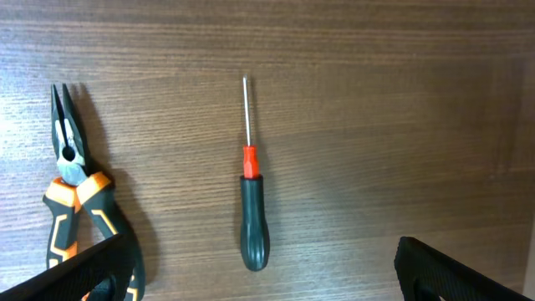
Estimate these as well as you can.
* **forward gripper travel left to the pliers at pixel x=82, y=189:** 3.2 inches
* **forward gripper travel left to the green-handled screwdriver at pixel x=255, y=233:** 3.5 inches
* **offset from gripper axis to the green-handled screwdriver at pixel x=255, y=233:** left 0.3 inches, down 2.8 inches
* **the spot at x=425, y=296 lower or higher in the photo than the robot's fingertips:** lower
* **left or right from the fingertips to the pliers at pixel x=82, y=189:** left
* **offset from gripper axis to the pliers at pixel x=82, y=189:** left 4.9 inches, down 1.1 inches
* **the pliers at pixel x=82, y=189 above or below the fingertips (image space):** above
